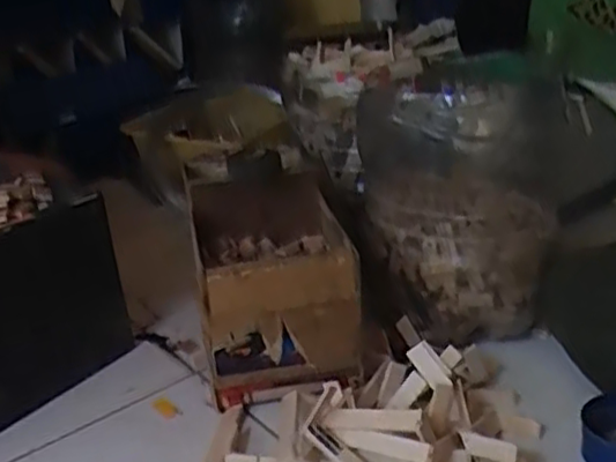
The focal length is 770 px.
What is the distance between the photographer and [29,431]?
797 mm

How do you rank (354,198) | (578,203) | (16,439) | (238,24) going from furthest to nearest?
(238,24) → (578,203) → (354,198) → (16,439)

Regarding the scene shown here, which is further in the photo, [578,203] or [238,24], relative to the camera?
[238,24]

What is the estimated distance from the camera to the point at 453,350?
82.2cm

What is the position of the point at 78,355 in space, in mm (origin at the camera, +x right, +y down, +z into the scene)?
(-261, 141, 881)

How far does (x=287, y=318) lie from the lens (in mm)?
745

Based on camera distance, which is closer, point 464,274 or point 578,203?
point 464,274

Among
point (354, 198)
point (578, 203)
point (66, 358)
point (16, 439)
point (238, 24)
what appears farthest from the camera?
point (238, 24)

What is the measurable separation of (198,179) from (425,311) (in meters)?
0.29

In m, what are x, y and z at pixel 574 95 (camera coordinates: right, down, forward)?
(0.370, -0.188, 1.062)

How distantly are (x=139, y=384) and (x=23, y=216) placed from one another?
0.736 feet

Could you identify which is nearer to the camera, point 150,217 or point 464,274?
point 464,274

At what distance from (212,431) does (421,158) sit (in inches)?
14.79

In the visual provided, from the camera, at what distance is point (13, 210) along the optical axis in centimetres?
77.2

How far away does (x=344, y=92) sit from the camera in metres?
0.98

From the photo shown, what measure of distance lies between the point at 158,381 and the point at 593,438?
459 mm

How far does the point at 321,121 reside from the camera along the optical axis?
3.229ft

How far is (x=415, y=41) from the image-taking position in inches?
41.90

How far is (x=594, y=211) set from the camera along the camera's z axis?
1.20m

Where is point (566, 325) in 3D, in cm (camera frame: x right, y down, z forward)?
(28.3, 10.3, 83.8)

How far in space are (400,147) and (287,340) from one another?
0.903 ft

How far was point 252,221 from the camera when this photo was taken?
898mm

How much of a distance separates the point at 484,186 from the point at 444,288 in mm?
121
